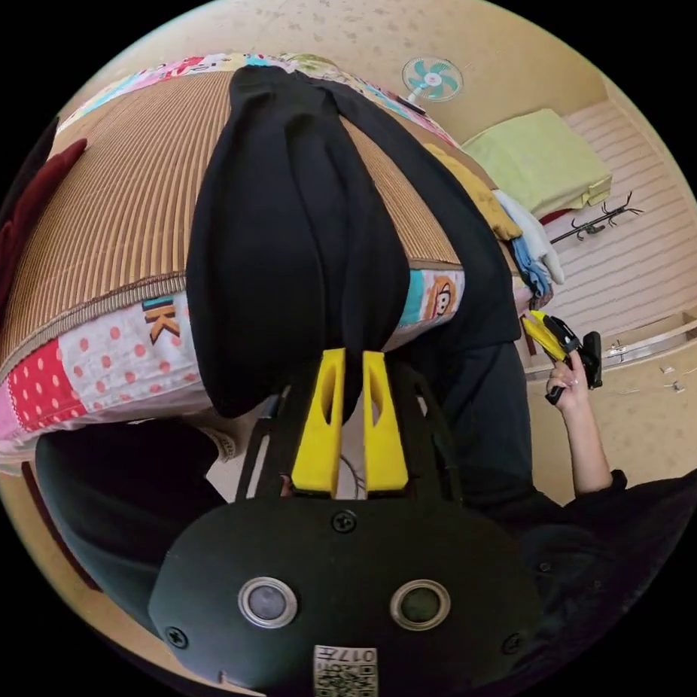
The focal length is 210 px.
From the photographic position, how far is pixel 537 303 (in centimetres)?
72.4

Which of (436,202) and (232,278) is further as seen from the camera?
(436,202)

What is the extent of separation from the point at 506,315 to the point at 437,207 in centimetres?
26.4

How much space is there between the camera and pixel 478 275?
0.344 m

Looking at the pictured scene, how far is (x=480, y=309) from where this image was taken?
0.356 meters

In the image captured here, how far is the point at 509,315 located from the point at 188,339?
50.6 cm

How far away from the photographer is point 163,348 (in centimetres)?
15.3

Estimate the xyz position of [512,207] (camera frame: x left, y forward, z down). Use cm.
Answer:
(-63.2, 56.7, -55.8)

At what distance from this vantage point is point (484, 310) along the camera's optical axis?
1.166 ft

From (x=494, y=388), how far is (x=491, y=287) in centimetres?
19.0

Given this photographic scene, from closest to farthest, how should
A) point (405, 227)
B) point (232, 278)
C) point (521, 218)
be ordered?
point (232, 278) → point (405, 227) → point (521, 218)

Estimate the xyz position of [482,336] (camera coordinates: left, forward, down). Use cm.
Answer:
(-25.9, 36.2, -2.6)

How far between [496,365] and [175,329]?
470mm

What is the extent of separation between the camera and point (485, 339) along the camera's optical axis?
359mm

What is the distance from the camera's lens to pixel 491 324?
0.356 meters

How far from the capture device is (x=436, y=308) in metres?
0.334

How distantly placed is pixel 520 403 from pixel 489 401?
65 millimetres

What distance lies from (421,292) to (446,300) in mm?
74

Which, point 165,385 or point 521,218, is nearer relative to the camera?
point 165,385

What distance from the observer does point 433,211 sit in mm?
368

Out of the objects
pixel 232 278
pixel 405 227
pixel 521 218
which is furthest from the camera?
pixel 521 218

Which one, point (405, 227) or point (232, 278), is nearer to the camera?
point (232, 278)

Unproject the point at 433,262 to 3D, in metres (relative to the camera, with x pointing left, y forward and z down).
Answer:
(-0.136, 0.312, -0.140)
